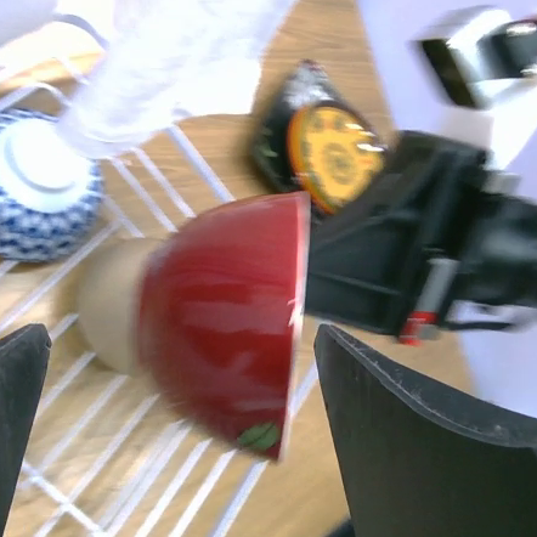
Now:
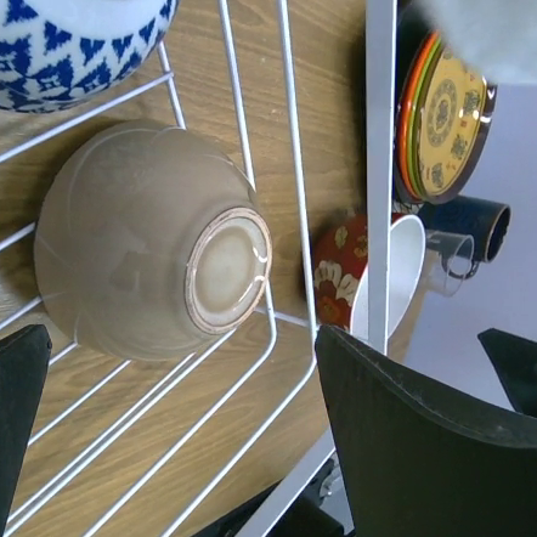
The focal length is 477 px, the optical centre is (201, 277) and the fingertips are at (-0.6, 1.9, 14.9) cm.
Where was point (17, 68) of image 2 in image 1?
[17, 230]
